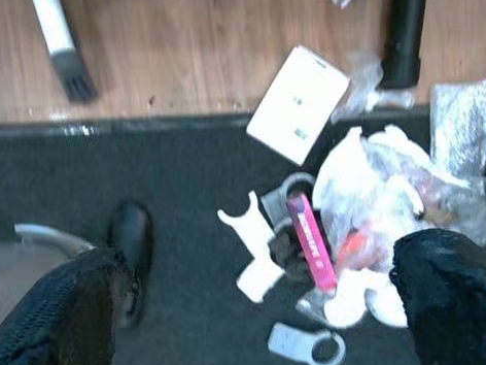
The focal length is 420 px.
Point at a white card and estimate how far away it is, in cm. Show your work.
Pixel: (288, 121)
Edges: (272, 149), (323, 61)
Size in pixels = sqrt((323 - 272)^2 + (149 - 61)^2) = 102 px
Actual size ≈ 15.3 cm
Depth = focal length * actual size / size in pixels = 420 * 15.3 / 102 = 63.0 cm
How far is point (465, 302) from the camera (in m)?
0.070
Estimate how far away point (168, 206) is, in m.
0.672
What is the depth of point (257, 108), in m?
0.632
